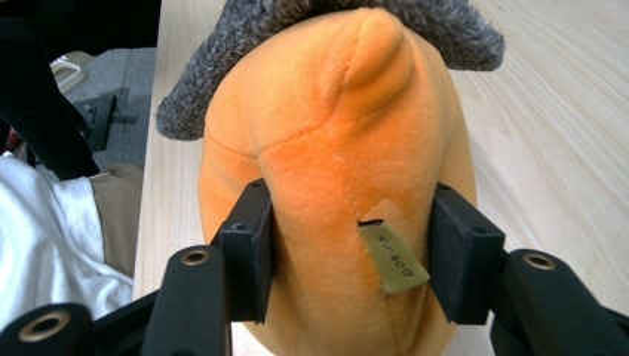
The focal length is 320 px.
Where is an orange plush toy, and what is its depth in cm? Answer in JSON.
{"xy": [334, 122], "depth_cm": 7.8}
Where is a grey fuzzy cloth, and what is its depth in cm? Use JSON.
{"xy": [447, 21], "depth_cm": 9.5}
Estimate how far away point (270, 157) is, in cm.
8.2
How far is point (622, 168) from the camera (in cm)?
20.4
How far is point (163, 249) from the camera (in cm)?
19.6
